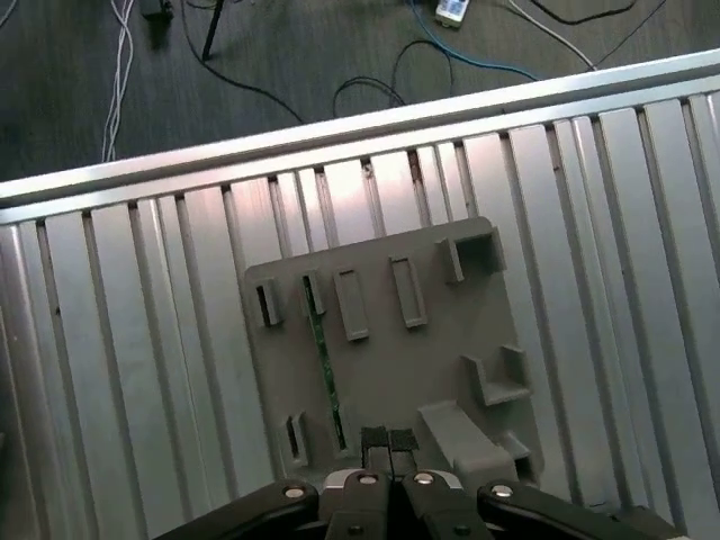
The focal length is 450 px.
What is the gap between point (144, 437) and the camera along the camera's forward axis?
364 mm

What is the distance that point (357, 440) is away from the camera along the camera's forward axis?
0.35 m

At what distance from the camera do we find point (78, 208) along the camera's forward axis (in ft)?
1.21

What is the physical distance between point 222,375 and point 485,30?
1244 mm

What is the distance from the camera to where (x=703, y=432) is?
36.7cm

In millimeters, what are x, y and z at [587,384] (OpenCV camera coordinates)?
(190, 89, 366)

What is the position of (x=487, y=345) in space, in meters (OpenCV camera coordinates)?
(0.105, 0.056, 0.360)

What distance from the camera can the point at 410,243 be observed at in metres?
0.36

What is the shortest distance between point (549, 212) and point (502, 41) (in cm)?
107.6

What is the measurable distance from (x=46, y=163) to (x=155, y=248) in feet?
3.72

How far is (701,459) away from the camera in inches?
14.35

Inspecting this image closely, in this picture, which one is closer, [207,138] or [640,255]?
[640,255]

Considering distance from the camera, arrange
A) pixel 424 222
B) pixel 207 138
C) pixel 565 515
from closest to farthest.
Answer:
pixel 565 515 < pixel 424 222 < pixel 207 138

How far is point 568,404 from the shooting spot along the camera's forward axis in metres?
0.37

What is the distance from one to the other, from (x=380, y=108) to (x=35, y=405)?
3.537 feet

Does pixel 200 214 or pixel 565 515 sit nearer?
pixel 565 515

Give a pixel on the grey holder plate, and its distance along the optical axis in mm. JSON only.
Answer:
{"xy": [450, 326], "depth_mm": 361}

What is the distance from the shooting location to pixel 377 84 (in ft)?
4.00
